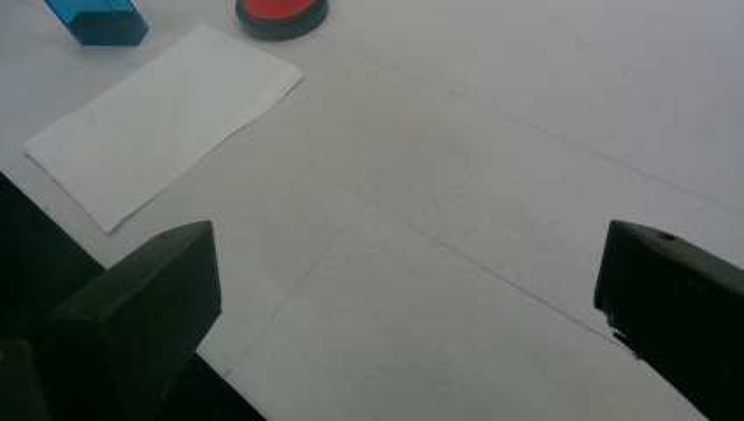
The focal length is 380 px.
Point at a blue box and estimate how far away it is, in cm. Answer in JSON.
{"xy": [104, 21], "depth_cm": 27.4}
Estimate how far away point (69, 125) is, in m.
0.249
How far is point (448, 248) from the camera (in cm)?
18.7
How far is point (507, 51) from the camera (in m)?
0.250
